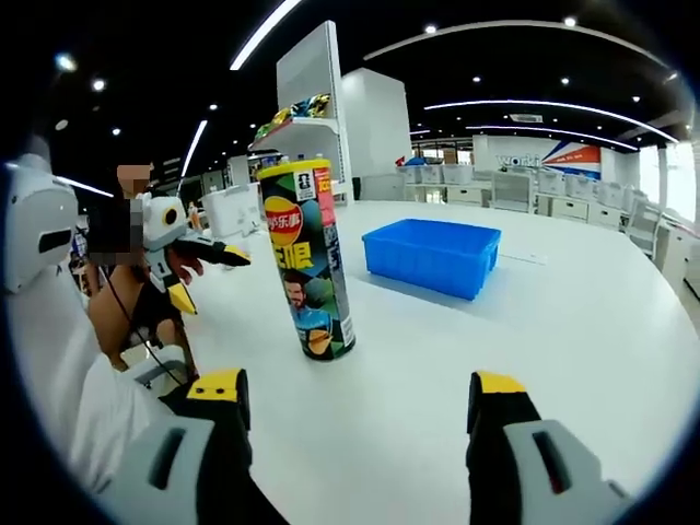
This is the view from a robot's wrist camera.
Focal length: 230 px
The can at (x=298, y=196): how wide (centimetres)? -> Approximately 5.9 cm.
